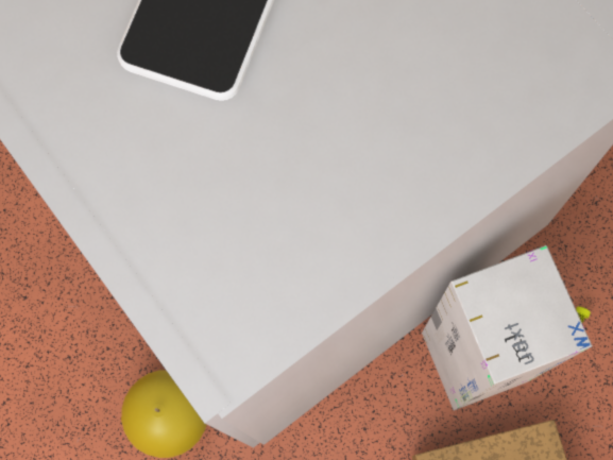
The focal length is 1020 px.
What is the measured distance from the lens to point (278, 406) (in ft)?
2.206

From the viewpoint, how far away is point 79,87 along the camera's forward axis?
58.1cm

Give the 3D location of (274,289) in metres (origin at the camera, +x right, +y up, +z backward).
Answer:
(-0.017, -0.032, -0.550)

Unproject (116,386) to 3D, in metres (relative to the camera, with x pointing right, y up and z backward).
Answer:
(-0.162, -0.133, -0.870)

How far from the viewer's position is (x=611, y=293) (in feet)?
2.882

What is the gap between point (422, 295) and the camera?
689 mm

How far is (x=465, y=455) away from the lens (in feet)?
2.656

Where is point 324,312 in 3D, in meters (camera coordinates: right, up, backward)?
(0.010, -0.044, -0.546)

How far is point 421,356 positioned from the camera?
0.869 m

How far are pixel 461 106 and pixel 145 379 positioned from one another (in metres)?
0.379

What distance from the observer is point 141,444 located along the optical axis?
2.647 ft

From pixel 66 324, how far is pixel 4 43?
0.353 meters

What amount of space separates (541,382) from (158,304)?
0.427 meters

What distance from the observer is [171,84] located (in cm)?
57.7

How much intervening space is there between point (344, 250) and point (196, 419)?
1.019 ft

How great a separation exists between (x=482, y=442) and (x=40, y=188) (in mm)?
424

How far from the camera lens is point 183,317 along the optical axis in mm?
547
